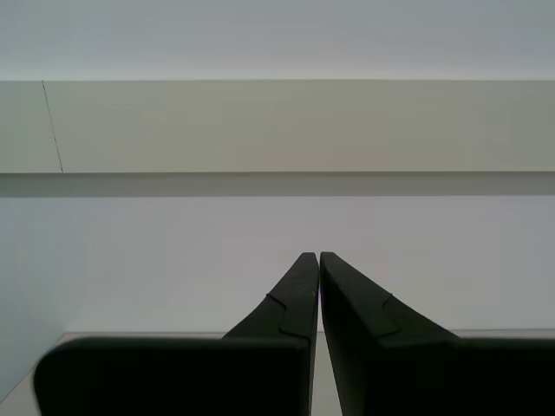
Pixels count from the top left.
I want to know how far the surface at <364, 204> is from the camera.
502 mm.
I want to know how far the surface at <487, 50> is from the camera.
398 mm.
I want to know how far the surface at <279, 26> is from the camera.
388 mm.
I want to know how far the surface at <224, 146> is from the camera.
426 mm.
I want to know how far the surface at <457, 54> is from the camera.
399 mm.
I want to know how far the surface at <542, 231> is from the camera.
516 mm.
